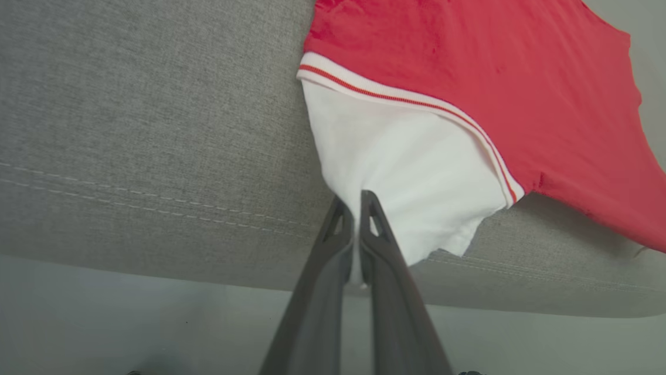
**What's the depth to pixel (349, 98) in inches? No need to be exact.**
About 6 inches.

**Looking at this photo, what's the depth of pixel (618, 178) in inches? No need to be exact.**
11 inches.

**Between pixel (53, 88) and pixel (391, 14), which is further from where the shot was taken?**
Pixel (391, 14) is the farther one.

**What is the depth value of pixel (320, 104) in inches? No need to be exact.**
That's 6 inches.

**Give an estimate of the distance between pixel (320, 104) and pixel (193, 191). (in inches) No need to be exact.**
About 3 inches, straight-line.

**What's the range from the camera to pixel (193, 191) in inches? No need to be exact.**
Maybe 6 inches.

